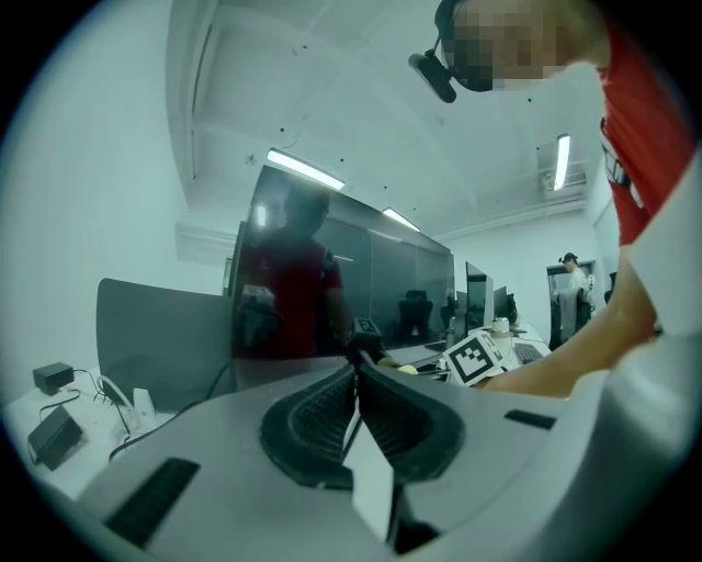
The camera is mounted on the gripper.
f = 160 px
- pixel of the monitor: <340, 279>
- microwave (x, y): can't see any microwave
